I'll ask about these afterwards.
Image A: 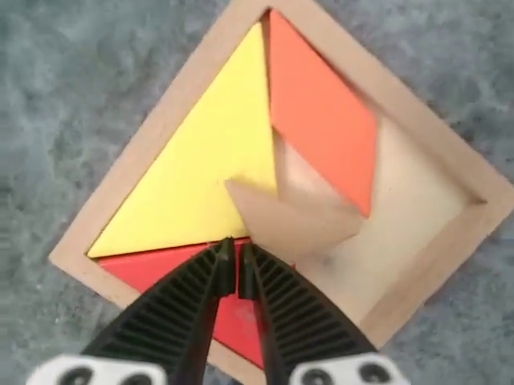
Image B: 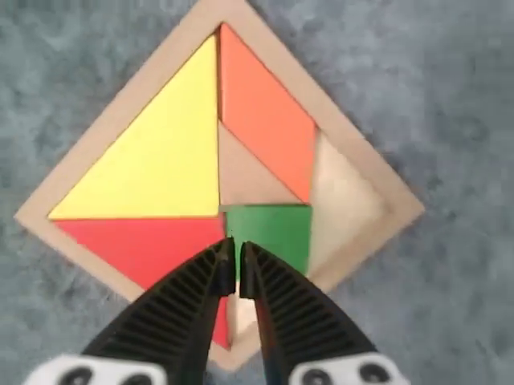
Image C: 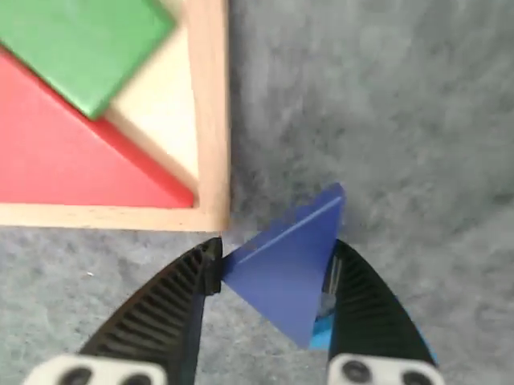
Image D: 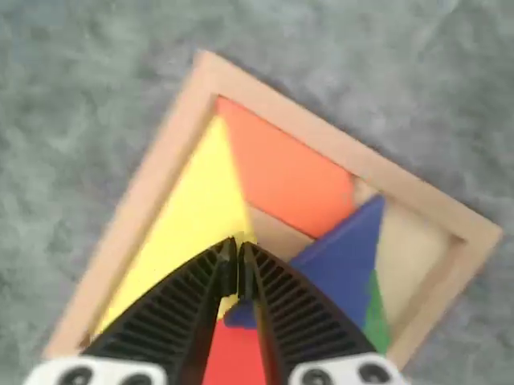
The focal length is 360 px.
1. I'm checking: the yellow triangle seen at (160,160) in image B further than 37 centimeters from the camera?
No
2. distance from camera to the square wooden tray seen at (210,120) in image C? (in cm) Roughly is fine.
Approx. 12 centimeters
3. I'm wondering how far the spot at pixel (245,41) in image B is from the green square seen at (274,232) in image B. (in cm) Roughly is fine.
Approx. 8 centimeters
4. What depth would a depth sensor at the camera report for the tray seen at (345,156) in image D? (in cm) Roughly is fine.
Approx. 13 centimeters
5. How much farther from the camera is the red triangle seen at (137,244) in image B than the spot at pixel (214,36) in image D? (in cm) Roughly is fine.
3 centimeters
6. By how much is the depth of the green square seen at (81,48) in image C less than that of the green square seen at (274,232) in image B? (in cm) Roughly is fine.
6 centimeters
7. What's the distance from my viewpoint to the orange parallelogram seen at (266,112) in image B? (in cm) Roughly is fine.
Approx. 15 centimeters
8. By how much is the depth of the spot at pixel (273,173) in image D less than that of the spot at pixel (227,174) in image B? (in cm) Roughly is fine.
2 centimeters
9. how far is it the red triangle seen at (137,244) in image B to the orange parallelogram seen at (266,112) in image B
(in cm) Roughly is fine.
Approx. 8 centimeters
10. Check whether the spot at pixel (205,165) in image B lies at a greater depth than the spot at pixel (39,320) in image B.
No
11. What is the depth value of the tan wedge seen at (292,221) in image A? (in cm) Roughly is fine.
Approx. 14 centimeters
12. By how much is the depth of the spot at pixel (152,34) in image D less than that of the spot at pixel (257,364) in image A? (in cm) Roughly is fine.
2 centimeters
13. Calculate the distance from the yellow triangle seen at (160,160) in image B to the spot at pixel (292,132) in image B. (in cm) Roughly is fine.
Approx. 6 centimeters
